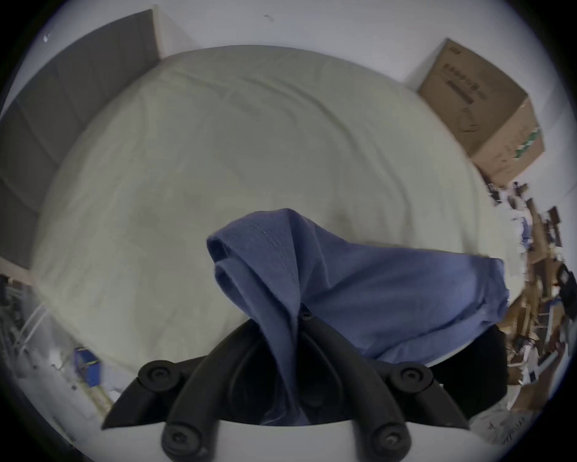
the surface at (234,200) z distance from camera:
20.4cm
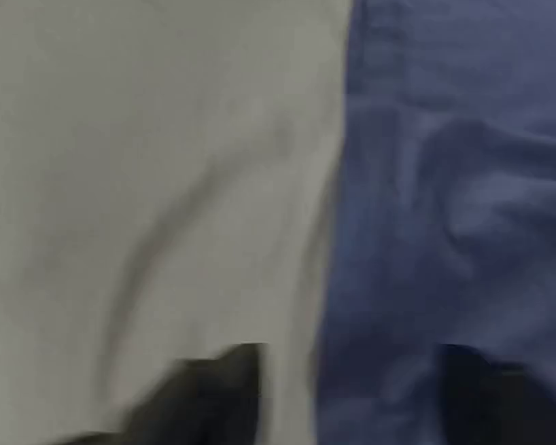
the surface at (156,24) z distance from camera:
21.3cm
